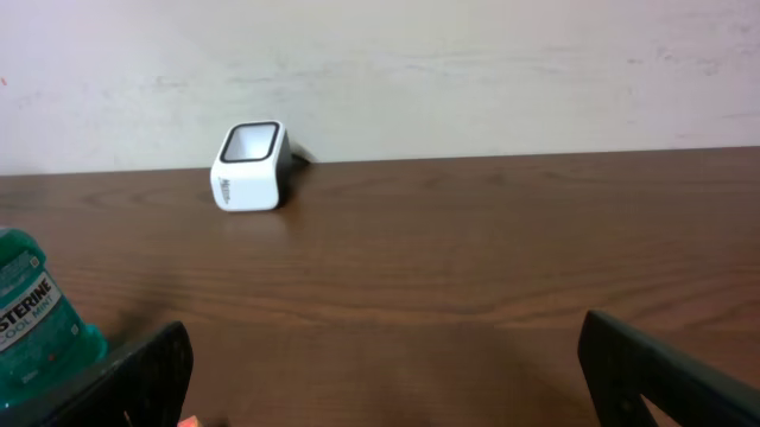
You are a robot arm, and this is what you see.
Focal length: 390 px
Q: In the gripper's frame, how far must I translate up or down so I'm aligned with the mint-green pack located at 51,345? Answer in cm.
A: Down by 12.2 cm.
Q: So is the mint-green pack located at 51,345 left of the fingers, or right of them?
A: Left.
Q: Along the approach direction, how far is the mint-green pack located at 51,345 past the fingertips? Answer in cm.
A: Approximately 12.7 cm.
